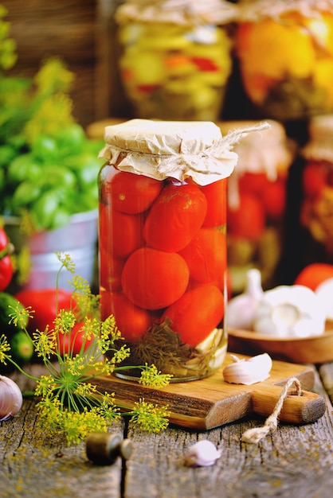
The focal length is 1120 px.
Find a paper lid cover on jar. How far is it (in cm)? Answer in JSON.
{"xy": [173, 149], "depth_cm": 76.1}
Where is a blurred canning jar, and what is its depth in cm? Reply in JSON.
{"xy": [257, 201], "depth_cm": 109.8}
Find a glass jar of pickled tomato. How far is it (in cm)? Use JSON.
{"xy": [166, 243], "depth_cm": 77.4}
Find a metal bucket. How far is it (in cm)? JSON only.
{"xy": [59, 242], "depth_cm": 101.9}
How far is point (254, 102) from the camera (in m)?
1.112
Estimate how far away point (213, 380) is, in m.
0.802
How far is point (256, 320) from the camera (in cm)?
90.8
